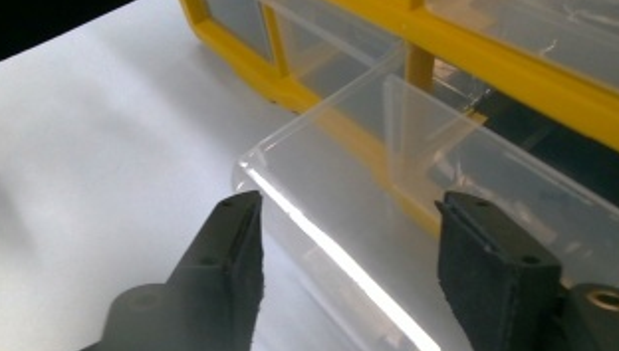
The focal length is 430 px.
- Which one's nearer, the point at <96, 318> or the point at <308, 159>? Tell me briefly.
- the point at <308, 159>
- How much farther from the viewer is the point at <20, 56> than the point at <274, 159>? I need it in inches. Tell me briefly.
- Just about 10.7 in.
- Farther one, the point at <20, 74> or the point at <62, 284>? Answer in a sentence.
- My answer is the point at <20, 74>.
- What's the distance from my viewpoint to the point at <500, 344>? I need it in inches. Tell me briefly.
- About 2.9 in.
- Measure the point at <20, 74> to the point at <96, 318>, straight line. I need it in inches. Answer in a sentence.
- I get 11.4 in.
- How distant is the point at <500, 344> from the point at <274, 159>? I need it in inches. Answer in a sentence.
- I'd say 4.2 in.
